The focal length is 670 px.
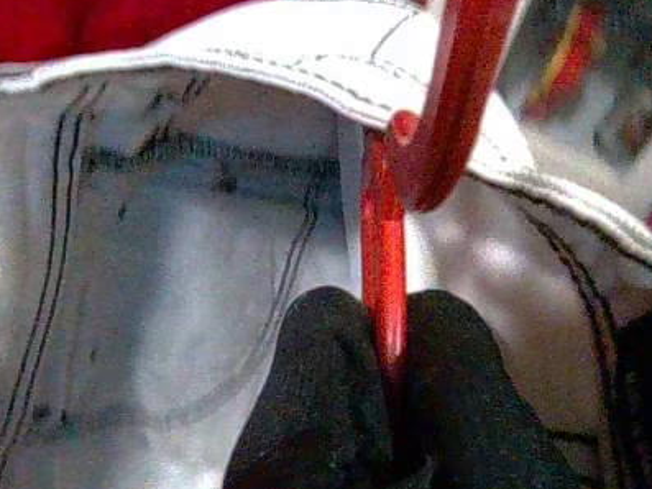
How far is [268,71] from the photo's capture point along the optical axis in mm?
111

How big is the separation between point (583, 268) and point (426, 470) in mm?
51

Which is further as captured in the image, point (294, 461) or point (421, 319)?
point (421, 319)

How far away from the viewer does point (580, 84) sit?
1.020m

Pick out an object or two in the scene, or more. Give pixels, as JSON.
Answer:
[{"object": "red hanger", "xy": [445, 81]}]

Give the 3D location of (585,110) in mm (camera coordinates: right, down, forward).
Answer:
(409, -210, 1052)

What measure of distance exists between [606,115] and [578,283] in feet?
3.391

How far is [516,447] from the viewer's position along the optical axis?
62 mm

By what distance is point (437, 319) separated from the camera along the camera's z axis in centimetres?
8.1

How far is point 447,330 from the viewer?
0.256ft

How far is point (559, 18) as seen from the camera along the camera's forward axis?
95.1 centimetres

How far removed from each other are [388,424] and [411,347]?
0.047 ft

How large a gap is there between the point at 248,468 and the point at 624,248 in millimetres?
58

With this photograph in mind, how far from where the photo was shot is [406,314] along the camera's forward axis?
85mm

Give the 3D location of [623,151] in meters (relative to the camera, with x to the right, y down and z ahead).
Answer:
(0.458, -0.142, 1.026)

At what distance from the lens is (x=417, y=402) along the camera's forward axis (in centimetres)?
7.0
